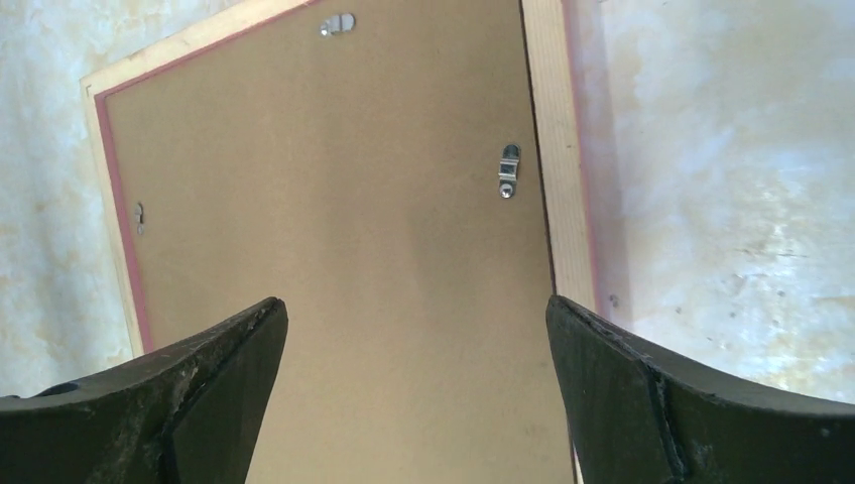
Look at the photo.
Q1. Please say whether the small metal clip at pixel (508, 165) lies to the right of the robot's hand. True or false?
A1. true

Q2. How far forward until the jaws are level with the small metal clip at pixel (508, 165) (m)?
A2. about 0.080 meters

